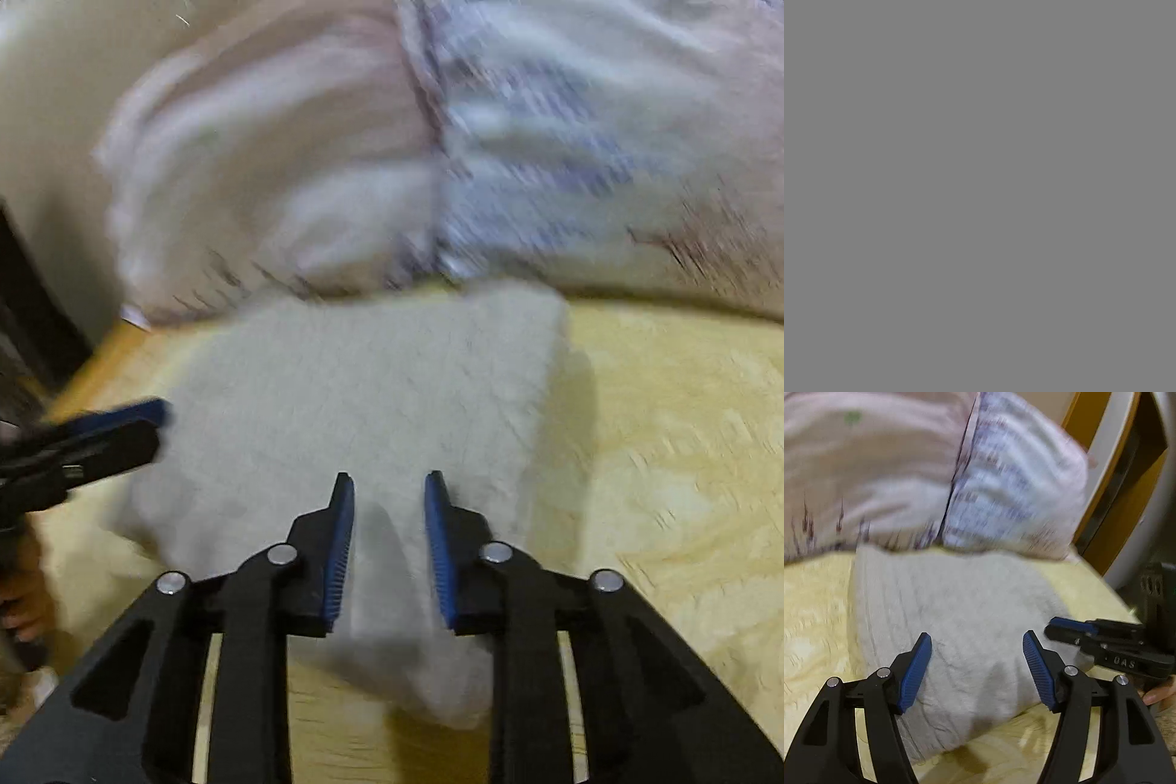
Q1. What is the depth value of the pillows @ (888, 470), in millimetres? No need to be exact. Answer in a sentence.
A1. The z-distance from the camera to the pillows @ (888, 470) is 200 millimetres.

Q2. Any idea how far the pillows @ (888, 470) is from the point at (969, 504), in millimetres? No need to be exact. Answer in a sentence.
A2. distance from the pillows @ (888, 470) to the point at (969, 504) is roughly 149 millimetres

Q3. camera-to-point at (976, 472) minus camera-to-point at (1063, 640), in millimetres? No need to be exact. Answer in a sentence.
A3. The distance from the camera to the point at (976, 472) exceeds that to the point at (1063, 640) by 98 millimetres.

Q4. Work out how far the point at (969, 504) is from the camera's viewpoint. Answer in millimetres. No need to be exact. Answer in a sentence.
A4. The point at (969, 504) has a depth from the camera of 299 millimetres.

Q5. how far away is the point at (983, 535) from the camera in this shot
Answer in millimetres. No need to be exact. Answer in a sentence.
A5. The point at (983, 535) appears at a camera distance of 326 millimetres.

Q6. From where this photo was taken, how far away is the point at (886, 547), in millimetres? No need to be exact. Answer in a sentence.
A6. The camera is separated from the point at (886, 547) by 257 millimetres.

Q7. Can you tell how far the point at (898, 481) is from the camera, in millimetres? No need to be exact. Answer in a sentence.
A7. The point at (898, 481) sits 220 millimetres from the camera.

